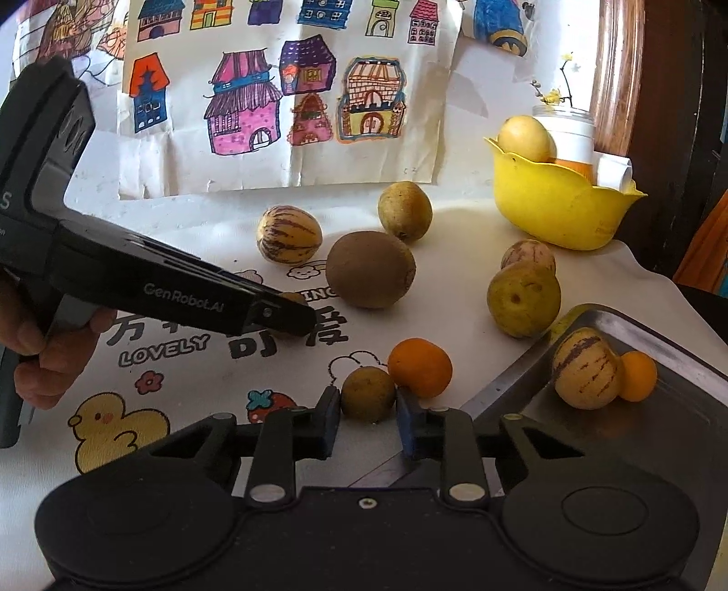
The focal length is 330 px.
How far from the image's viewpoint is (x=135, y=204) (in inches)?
11.27

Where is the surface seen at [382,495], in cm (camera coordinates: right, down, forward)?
(0.3, 3.4, 5.7)

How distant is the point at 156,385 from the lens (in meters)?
0.17

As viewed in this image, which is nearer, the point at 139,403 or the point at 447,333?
the point at 139,403

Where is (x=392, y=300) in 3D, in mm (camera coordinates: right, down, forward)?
(16, -8, 220)

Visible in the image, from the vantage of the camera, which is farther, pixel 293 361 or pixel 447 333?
pixel 447 333

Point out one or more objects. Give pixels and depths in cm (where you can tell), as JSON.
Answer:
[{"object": "metal tray", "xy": [660, 432]}, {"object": "little orange fruit", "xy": [639, 371], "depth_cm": 15.5}, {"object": "striped fruit", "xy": [586, 368], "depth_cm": 15.0}]

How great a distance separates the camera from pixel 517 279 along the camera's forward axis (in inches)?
7.74

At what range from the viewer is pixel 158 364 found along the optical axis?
0.582 ft

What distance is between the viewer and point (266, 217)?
25.0 cm

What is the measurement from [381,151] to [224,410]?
32.1cm

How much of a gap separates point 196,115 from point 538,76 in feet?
1.46

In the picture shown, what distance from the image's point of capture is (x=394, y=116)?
337 millimetres

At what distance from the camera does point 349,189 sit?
37.6 centimetres

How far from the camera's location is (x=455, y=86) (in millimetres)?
344

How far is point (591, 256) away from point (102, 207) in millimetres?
556

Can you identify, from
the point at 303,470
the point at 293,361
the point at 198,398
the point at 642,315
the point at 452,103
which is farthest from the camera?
the point at 452,103

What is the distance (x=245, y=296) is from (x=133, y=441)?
0.10 meters
